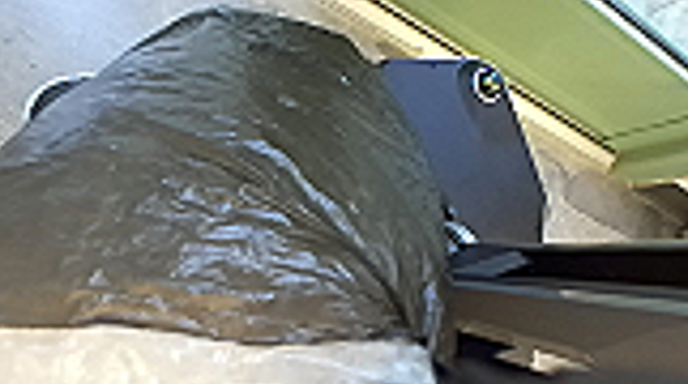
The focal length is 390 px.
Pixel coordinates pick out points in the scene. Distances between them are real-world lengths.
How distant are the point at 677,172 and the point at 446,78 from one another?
3.069 ft

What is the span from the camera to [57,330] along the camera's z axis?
111 mm

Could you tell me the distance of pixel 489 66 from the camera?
0.63 meters

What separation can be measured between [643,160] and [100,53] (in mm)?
1420

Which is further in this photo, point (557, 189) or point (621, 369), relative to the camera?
point (557, 189)

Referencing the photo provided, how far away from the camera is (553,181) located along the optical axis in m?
1.11

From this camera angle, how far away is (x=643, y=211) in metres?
1.27

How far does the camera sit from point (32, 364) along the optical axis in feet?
0.41

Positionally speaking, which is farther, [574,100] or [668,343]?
[574,100]

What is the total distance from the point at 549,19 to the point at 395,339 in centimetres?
97.1

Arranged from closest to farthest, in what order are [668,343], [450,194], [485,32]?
[668,343], [450,194], [485,32]

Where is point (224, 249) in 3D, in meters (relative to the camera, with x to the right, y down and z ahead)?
(-0.038, 0.019, 0.124)

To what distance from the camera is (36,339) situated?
11.8 cm

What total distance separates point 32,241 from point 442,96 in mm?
553

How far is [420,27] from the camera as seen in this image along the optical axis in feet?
3.08

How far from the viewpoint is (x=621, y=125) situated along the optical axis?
1.14 m

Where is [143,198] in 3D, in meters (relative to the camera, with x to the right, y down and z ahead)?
(-0.080, 0.003, 0.154)

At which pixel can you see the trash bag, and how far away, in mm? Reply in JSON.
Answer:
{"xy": [220, 211], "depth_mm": 141}
